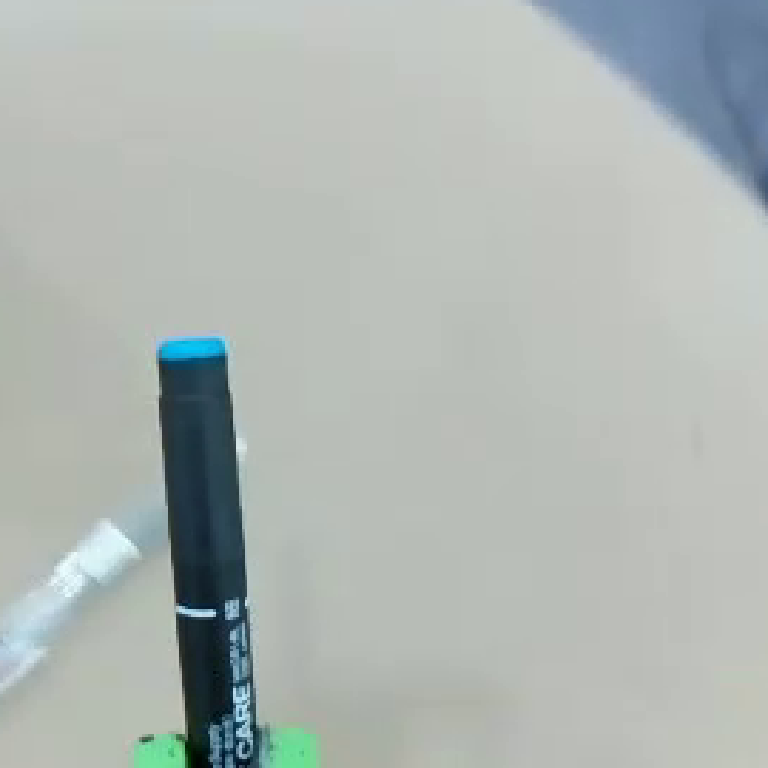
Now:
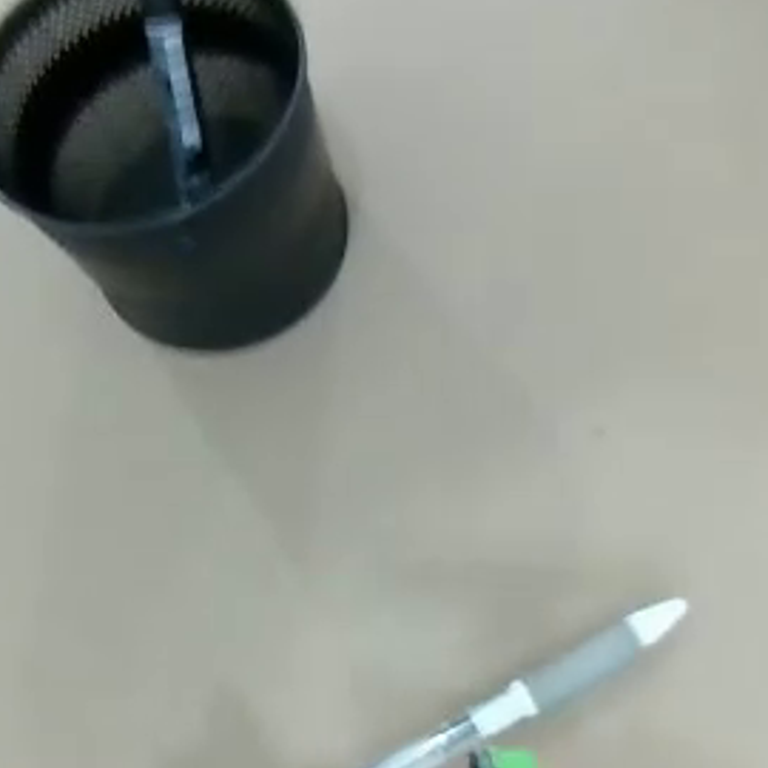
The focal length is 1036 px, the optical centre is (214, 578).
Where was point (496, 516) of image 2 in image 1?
[71, 395]
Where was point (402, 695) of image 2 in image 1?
[18, 557]
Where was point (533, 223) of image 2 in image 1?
[76, 165]
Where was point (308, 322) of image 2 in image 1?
out of view
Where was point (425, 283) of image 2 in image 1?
out of view
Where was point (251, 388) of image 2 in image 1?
out of view
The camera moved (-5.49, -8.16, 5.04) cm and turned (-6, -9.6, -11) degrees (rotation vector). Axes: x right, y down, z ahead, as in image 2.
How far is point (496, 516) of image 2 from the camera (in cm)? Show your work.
Match in image 1: (71, 395)
Lens distortion: small
With the camera's turn undone = (71, 395) rotated by (6, 9.6, 11) degrees = (292, 275)
Shift in y = 275 − 516 = -241 px
Pixels from centre = 275 − 578 = -303 px
Depth = (focal length × move down − pixels from centre × move ahead) / shift = (1036 × (-8.16) − (-303) × 5.04) / (-241) = (-8453.76 − (-1527.12)) / (-241) = -6926.64 / (-241) = 28.7 cm
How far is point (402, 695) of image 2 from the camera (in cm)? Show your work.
Match in image 1: (18, 557)
Lens distortion: small
With the camera's turn undone = (18, 557) rotated by (6, 9.6, 11) degrees = (210, 429)
Shift in y = 429 − 695 = -266 px
Pixels from centre = 429 − 578 = -149 px
Depth = (focal length × move down − pixels from centre × move ahead) / shift = (1036 × (-8.16) − (-149) × 5.04) / (-266) = (-8453.76 − (-750.96)) / (-266) = -7702.8 / (-266) = 29.0 cm
